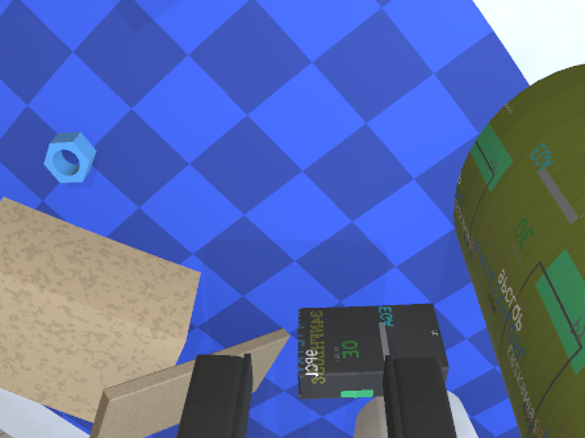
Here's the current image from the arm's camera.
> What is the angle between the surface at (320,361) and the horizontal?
90°.
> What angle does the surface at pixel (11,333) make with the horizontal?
0°.
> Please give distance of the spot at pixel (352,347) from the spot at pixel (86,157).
12.2 cm.
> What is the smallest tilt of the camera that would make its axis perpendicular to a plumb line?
56°.
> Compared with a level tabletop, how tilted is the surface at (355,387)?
0°.
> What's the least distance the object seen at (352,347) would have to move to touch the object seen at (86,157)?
10.1 cm.
